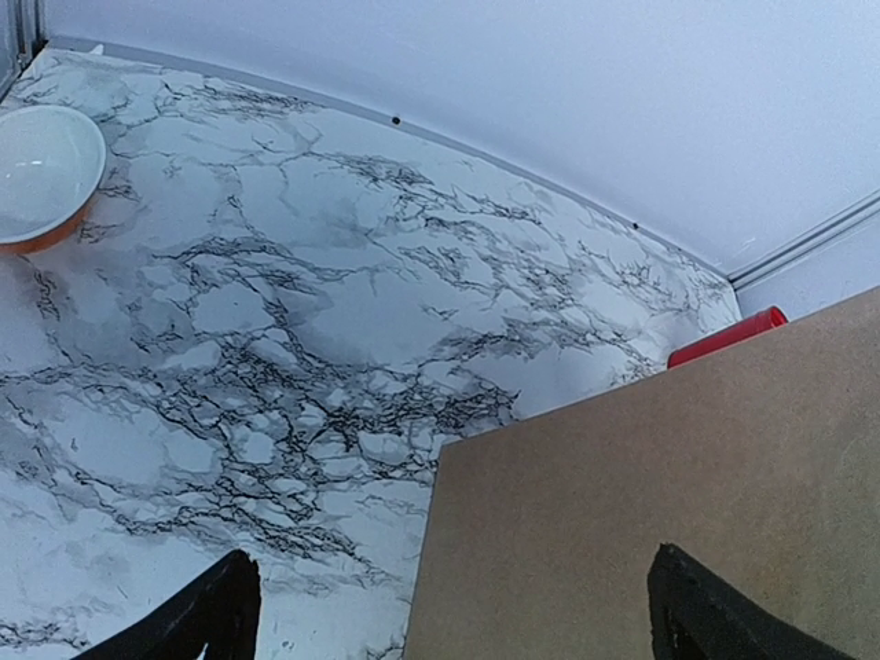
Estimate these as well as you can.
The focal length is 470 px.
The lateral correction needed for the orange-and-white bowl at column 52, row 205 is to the left.
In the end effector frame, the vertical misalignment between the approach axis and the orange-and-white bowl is 2.9 in up.
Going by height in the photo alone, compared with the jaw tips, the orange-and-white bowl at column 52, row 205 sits higher.
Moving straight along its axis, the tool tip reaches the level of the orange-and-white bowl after 7.4 in.
